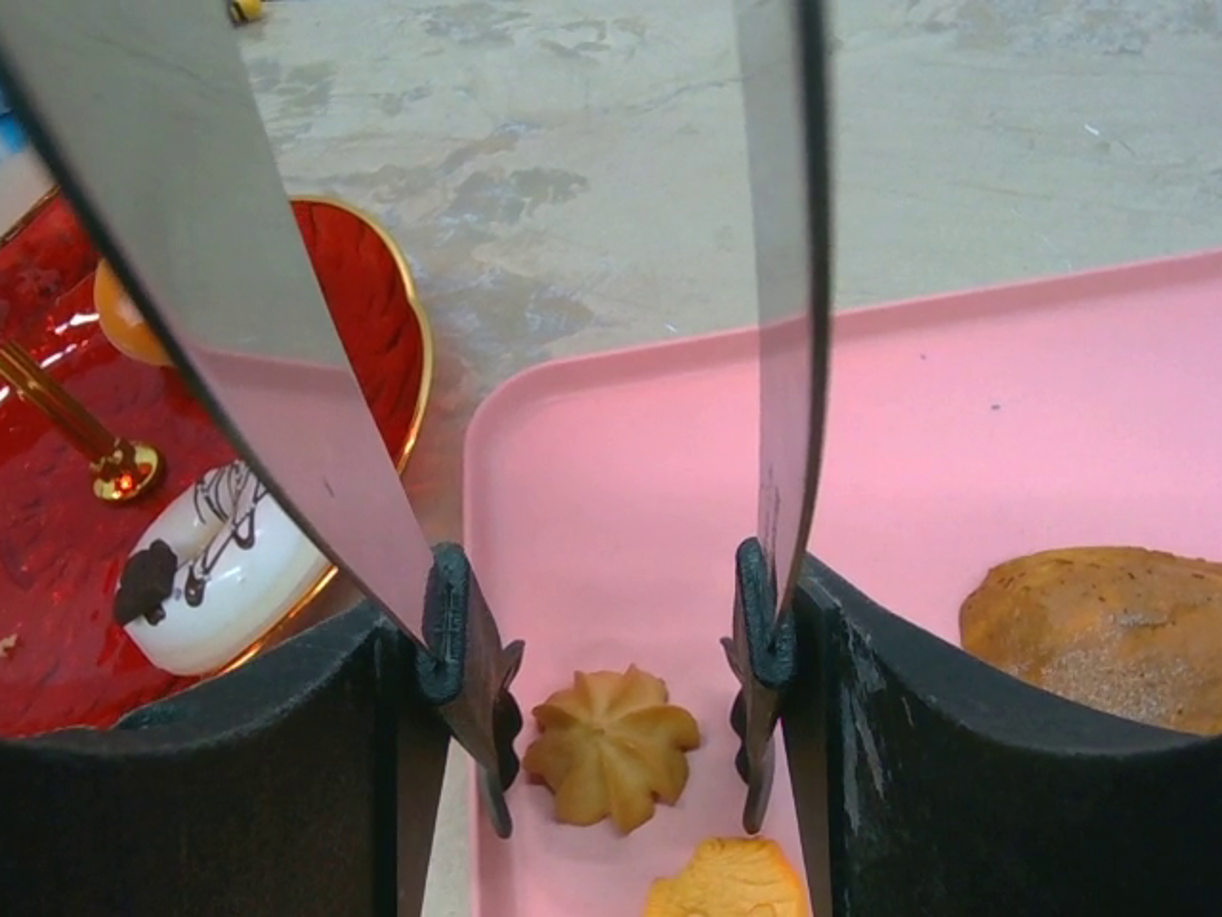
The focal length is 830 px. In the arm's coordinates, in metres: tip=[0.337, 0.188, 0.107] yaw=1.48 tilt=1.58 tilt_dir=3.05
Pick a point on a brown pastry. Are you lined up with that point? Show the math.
Brown pastry: at (606, 759)
Spot straight below the gripper: (668, 734)
Offset right in the image ≈ -0.017 m
Offset up in the image ≈ -0.006 m
Image right, in the arm's axes = (cos(yaw), sin(yaw)) = (cos(1.48), sin(1.48)) = (0.091, 0.996)
Image up, in the arm's axes = (-sin(yaw), cos(yaw)) = (-0.996, 0.091)
Move = offset right × image right + offset up × image up = -0.017 × (0.091, 0.996) + (-0.006) × (-0.996, 0.091) = (0.004, -0.017) m
Goal = tip + move = (0.337, 0.188) + (0.004, -0.017) = (0.341, 0.171) m
Distance to move = √(0.004² + (-0.017)²) = 0.017 m
Lined up (within 0.02 m)? 0.017 < 0.02, so yes
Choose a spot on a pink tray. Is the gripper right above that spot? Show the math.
Pink tray: at (1163, 402)
Spot straight below the gripper: (668, 734)
Offset right in the image ≈ 0.163 m
Offset up in the image ≈ 0.100 m
Image right, in the arm's axes = (cos(yaw), sin(yaw)) = (cos(1.48), sin(1.48)) = (0.091, 0.996)
Image up, in the arm's axes = (-sin(yaw), cos(yaw)) = (-0.996, 0.091)
Move = offset right × image right + offset up × image up = 0.163 × (0.091, 0.996) + 0.100 × (-0.996, 0.091) = (-0.085, 0.171) m
Goal = tip + move = (0.337, 0.188) + (-0.085, 0.171) = (0.252, 0.359) m
Distance to move = √((-0.085)² + 0.171²) = 0.191 m
Lined up (within 0.02 m)? 0.191 ≥ 0.02, so no
